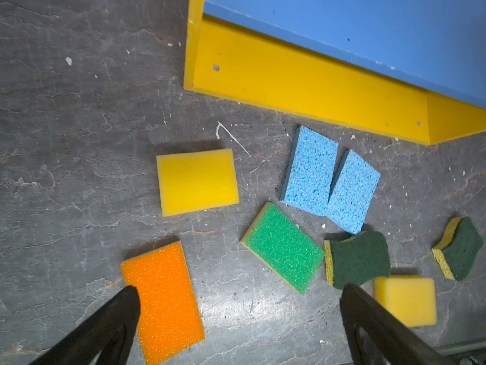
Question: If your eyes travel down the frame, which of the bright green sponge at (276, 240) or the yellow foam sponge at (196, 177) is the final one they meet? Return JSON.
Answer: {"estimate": "the bright green sponge"}

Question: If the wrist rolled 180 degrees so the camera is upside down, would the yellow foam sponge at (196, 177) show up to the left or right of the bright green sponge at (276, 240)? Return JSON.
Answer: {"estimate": "right"}

